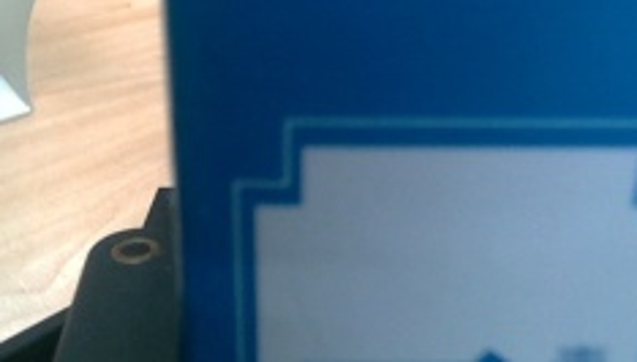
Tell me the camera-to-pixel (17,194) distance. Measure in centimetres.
Approx. 28.3 cm

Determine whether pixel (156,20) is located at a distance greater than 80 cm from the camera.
No

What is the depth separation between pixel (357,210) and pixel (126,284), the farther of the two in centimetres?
Approx. 2.7 cm

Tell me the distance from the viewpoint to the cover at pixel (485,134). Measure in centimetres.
Approx. 4.9 cm

